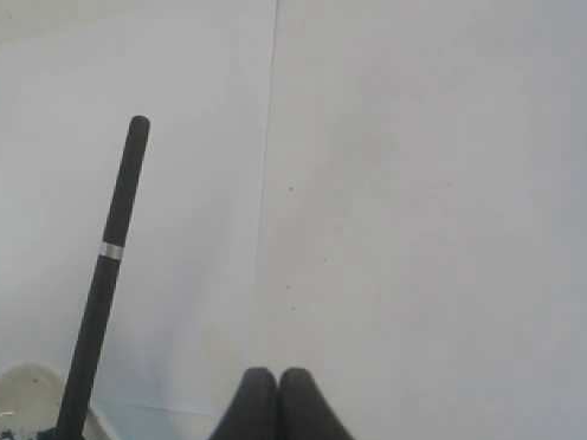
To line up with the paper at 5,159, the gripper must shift left.
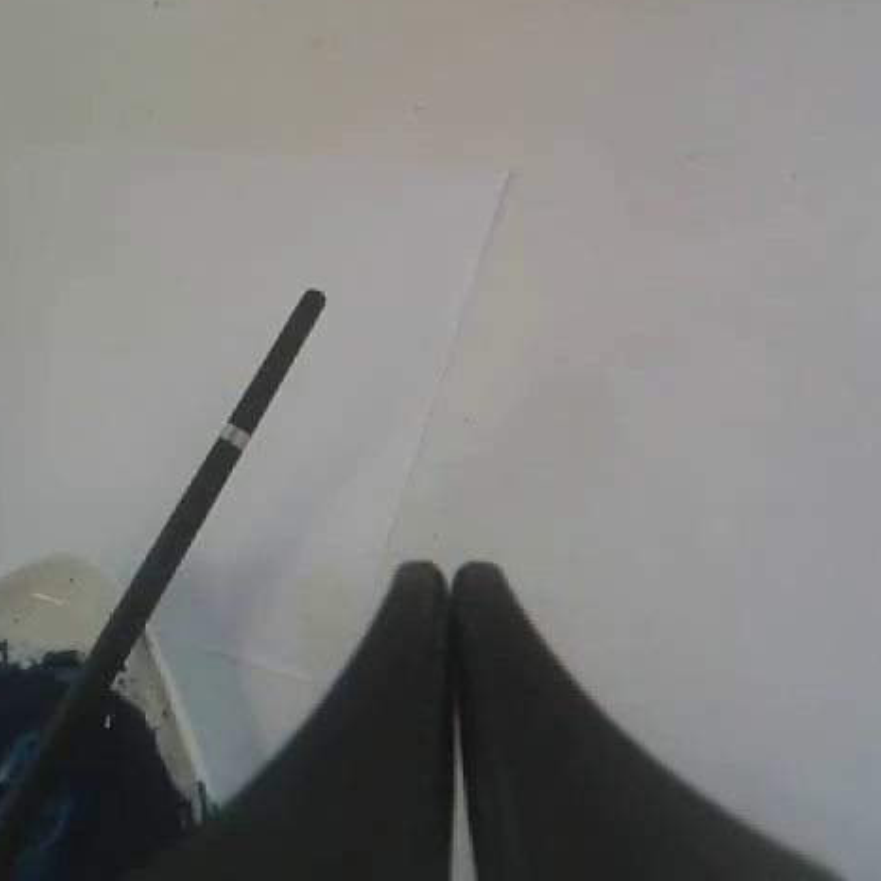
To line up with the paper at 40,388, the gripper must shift left.
